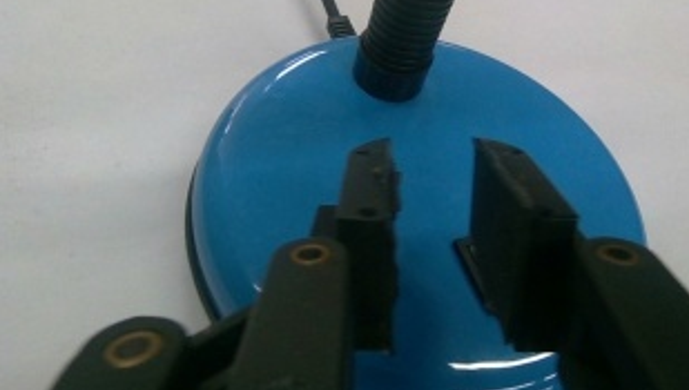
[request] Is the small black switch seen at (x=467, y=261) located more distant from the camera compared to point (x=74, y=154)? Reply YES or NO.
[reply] NO
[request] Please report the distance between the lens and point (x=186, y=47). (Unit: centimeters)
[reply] 19.4 centimeters
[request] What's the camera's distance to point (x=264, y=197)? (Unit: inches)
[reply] 5.1 inches
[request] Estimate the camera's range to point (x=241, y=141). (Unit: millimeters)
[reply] 140 millimeters
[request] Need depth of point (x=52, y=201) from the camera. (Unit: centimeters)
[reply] 14.9 centimeters
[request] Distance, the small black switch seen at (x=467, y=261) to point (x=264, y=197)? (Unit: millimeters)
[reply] 56 millimeters
